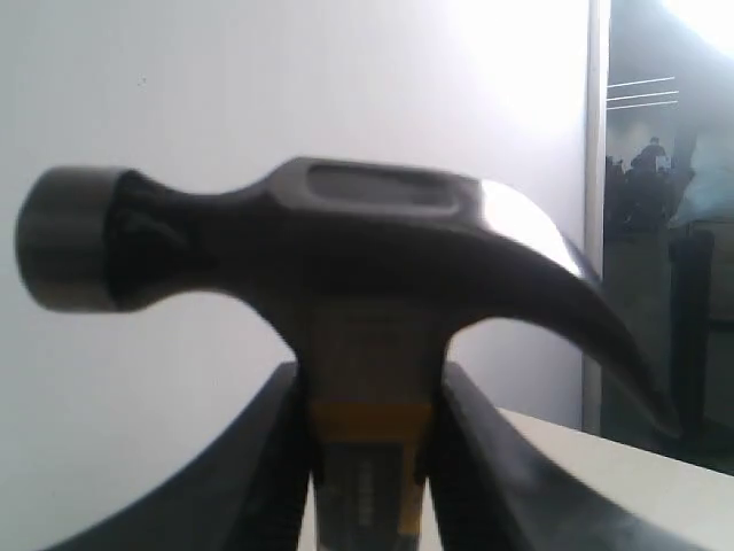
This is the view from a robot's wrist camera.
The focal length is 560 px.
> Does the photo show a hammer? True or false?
True
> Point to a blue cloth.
No blue cloth in view
